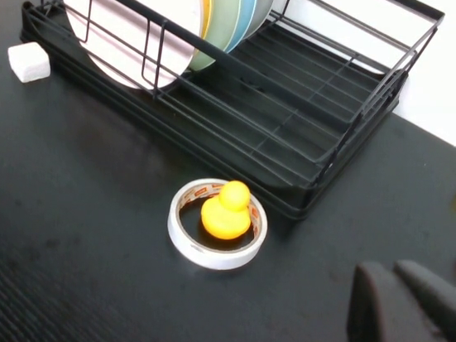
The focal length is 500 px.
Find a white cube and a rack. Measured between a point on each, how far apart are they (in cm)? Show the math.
White cube: pixel (28, 58), depth: about 57.0 cm
Rack: pixel (280, 113), depth: about 60.2 cm
Offset across the image: about 29.6 cm
Depth offset = 60.2 - 57.0 = 3.2 cm
Total distance = sqrt(offset across the image^2 + depth offset^2) = sqrt(29.6^2 + 3.2^2) = 29.8 cm
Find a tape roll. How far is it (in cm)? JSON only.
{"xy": [219, 260], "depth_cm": 43.7}
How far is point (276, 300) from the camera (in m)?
0.43
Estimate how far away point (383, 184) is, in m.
0.56
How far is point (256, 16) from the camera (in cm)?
58.1
